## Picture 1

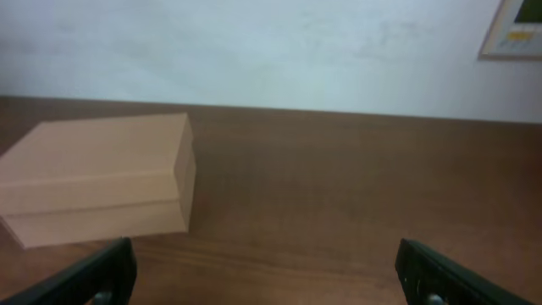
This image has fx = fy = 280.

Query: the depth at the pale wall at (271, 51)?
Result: 583 millimetres, roughly.
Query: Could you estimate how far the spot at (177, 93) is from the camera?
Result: I'd estimate 663 millimetres.
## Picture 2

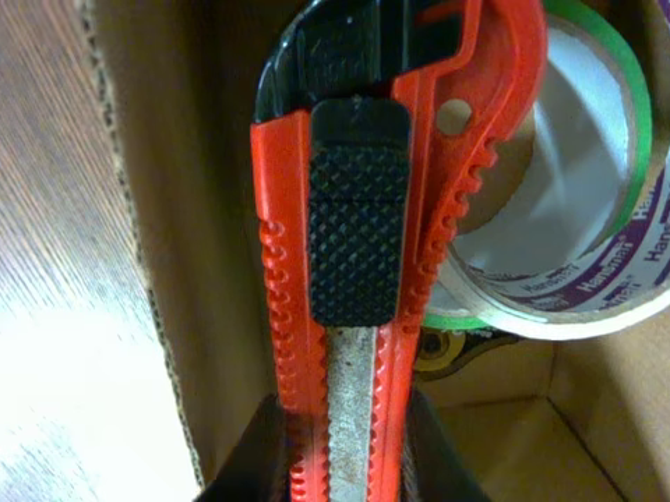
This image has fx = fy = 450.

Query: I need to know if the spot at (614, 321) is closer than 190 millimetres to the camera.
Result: Yes.
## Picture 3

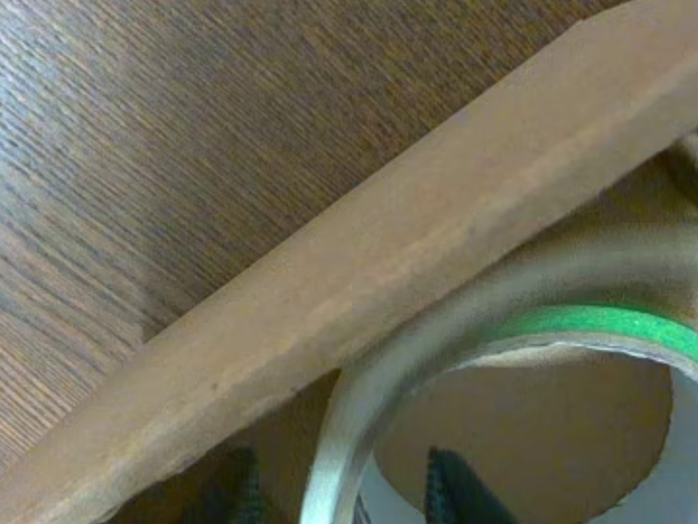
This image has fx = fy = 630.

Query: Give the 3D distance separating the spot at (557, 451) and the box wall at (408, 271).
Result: The distance is about 133 millimetres.
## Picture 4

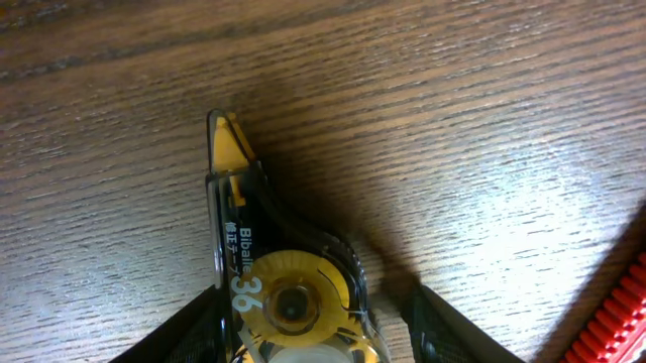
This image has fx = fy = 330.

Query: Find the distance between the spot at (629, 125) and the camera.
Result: 80 millimetres from the camera.
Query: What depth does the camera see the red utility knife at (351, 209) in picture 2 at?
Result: Its depth is about 67 millimetres.
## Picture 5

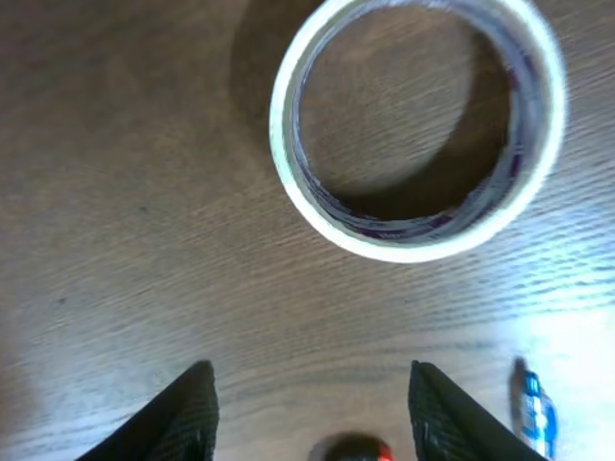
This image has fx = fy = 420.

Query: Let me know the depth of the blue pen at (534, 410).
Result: Maybe 186 millimetres.
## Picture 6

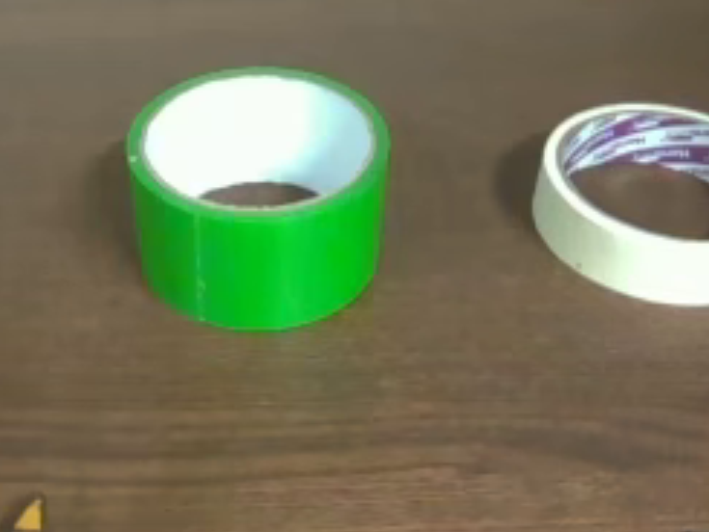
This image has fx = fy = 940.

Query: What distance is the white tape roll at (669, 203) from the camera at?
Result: Depth: 386 millimetres.
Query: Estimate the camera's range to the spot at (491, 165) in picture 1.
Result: Close to 465 millimetres.
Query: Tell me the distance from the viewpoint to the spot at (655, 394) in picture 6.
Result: 313 millimetres, roughly.
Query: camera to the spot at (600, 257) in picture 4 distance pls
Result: It's roughly 92 millimetres from the lens.
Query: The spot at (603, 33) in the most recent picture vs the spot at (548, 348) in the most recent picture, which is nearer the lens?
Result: the spot at (548, 348) in the most recent picture
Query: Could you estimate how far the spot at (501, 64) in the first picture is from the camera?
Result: 541 millimetres or so.
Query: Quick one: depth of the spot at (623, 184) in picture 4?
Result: Around 85 millimetres.
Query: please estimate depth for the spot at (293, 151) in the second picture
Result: 67 millimetres, roughly.
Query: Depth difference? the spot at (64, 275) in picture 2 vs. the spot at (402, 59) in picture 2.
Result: Estimated 108 millimetres.
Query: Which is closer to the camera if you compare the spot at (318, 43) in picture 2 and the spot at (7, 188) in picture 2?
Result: The spot at (318, 43) in picture 2 is the nearer one.
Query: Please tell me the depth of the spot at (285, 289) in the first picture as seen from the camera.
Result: 283 millimetres or so.
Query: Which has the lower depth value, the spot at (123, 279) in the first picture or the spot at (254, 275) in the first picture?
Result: The closer one is the spot at (123, 279) in the first picture.
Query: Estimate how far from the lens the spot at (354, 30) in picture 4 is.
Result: 75 millimetres.
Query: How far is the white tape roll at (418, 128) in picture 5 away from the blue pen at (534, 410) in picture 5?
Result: ~140 millimetres
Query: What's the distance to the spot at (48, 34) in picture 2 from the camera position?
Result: Maybe 139 millimetres.
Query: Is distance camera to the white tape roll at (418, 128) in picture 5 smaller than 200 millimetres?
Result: Yes.
